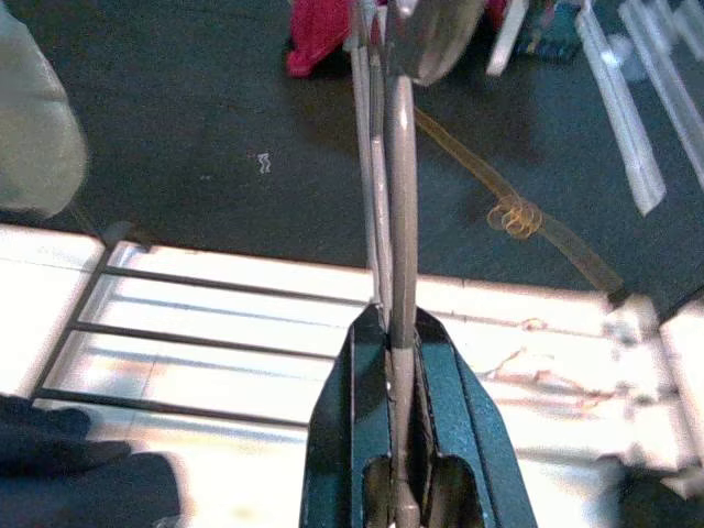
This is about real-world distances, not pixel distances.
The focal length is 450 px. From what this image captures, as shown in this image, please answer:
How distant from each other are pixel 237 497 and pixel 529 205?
857mm

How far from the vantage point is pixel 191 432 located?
0.754 m

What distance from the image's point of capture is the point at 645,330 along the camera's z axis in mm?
886

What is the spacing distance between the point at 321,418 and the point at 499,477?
0.094ft

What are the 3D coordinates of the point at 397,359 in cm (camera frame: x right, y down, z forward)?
(0.9, 1.8, 8.2)

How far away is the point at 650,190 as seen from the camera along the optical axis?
109.9 cm

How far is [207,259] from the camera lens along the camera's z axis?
0.923 meters

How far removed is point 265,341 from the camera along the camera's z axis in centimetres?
83.6

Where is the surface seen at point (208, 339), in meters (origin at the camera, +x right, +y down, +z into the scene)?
(-0.265, 0.148, 0.828)

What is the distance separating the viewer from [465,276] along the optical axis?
0.928 m

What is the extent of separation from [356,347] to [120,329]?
83.1 centimetres

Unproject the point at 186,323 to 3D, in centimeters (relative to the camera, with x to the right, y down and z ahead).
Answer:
(-31.4, 12.2, 85.1)

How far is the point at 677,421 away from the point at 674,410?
19 millimetres

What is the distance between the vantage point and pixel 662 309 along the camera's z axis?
0.784m

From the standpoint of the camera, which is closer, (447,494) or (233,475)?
(447,494)

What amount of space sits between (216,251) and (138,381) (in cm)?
29.0

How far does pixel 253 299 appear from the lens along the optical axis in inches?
34.60

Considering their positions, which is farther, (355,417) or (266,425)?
(266,425)

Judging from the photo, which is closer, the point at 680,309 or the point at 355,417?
the point at 355,417

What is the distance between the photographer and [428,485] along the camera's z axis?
0.238ft

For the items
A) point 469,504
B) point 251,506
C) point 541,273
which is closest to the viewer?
point 469,504

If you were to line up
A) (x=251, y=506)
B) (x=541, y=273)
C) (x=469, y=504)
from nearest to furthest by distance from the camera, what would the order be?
(x=469, y=504), (x=251, y=506), (x=541, y=273)

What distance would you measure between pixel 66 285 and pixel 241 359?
40.1 cm
